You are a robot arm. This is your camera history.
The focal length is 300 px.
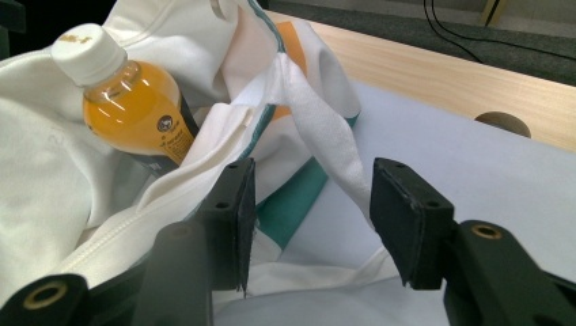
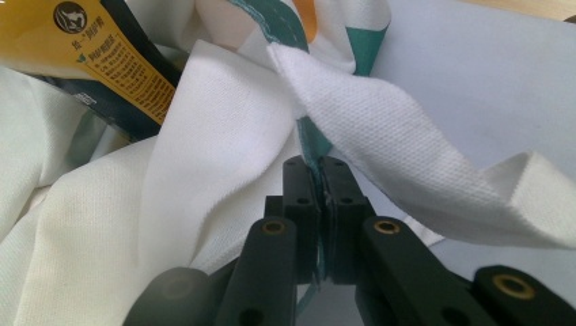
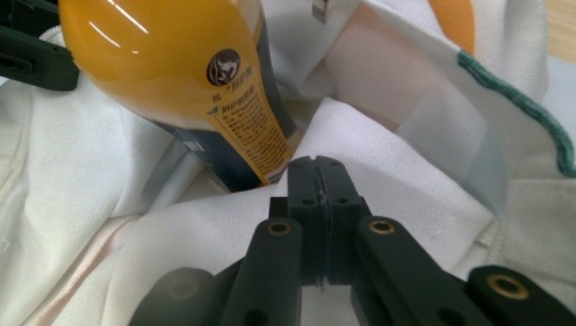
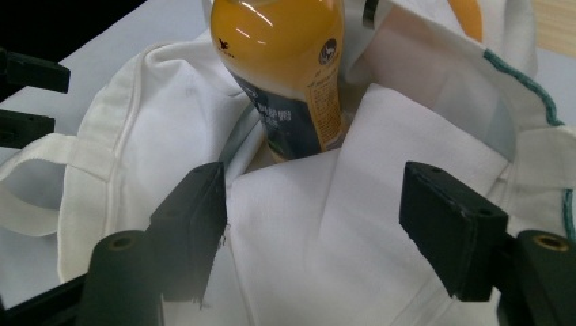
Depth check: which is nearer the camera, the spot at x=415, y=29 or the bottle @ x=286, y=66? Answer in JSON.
{"estimate": "bottle @ x=286, y=66"}

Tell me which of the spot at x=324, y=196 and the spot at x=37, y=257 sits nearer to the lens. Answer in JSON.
{"estimate": "spot at x=324, y=196"}

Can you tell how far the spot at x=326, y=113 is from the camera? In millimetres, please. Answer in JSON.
{"estimate_mm": 164}

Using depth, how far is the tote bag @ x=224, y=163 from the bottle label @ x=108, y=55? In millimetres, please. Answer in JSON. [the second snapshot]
{"estimate_mm": 70}

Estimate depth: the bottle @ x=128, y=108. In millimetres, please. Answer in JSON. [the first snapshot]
{"estimate_mm": 168}

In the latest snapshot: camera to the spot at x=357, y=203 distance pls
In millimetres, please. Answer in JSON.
{"estimate_mm": 152}

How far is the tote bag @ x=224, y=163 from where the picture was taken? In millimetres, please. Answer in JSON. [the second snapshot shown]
{"estimate_mm": 127}

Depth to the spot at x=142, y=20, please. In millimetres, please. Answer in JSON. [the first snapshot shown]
{"estimate_mm": 211}

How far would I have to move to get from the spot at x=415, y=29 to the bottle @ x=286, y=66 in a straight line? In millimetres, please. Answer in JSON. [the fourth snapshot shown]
{"estimate_mm": 97}

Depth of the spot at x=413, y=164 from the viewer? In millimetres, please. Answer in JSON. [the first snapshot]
{"estimate_mm": 261}

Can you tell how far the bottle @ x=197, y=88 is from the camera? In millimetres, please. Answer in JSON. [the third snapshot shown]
{"estimate_mm": 84}

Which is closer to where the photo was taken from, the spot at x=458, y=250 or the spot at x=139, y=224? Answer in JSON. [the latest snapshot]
{"estimate": "spot at x=458, y=250"}

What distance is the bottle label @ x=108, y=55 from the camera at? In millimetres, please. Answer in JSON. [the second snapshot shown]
{"estimate_mm": 128}

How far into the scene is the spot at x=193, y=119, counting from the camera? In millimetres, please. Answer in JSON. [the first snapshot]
{"estimate_mm": 218}

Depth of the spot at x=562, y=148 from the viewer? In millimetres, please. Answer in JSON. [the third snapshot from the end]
{"estimate_mm": 156}

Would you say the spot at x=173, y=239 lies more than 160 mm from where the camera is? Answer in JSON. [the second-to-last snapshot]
{"estimate": false}

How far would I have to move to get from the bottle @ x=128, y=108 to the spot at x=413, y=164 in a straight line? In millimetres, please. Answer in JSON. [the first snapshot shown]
{"estimate_mm": 226}

